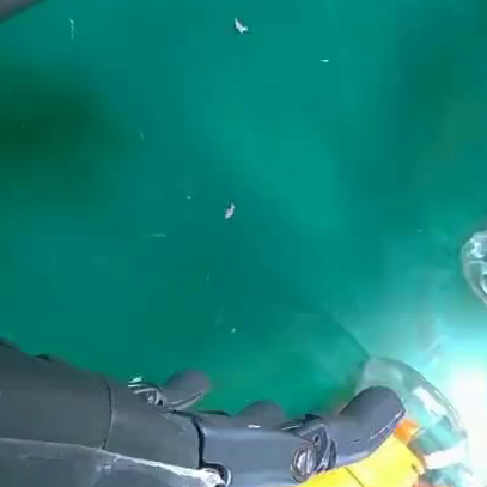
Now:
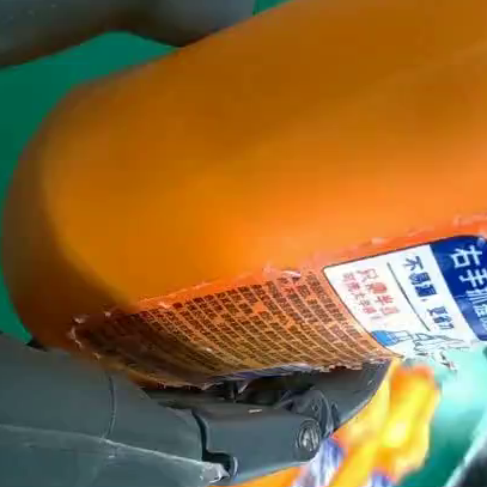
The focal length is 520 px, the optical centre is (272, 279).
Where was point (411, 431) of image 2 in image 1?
out of view
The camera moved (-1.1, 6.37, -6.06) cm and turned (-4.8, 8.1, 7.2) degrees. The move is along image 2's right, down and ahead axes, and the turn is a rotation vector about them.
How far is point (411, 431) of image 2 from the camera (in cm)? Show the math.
In image 1: out of view, so can't triangulate
Depth by eye ≈ 45.2 cm
